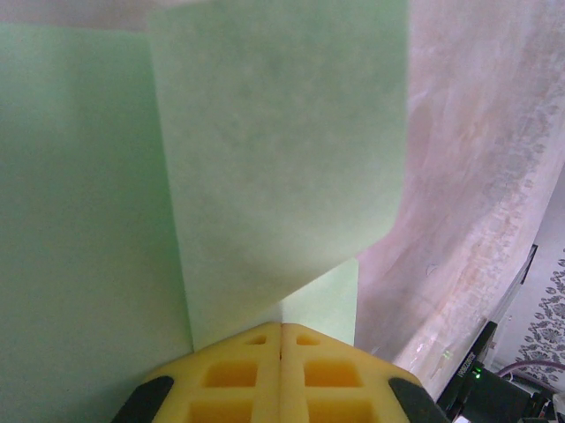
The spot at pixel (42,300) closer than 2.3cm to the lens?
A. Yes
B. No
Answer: B
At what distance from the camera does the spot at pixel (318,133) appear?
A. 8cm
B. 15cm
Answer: A
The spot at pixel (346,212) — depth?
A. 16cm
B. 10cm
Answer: B
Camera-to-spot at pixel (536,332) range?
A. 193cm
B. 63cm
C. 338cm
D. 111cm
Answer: B
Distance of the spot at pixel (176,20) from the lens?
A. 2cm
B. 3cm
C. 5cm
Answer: C
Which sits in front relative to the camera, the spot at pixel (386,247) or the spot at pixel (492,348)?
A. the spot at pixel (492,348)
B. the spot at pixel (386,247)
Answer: B
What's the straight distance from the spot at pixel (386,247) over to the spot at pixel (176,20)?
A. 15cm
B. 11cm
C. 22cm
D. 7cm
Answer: B
